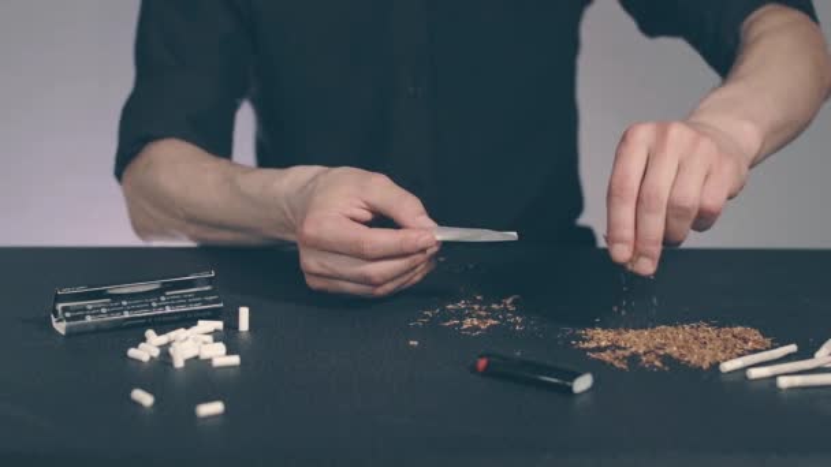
[request] depth from camera for the white rolling paper at (473, 235)
Use meters.
[reply] Looks like 1.092 m.
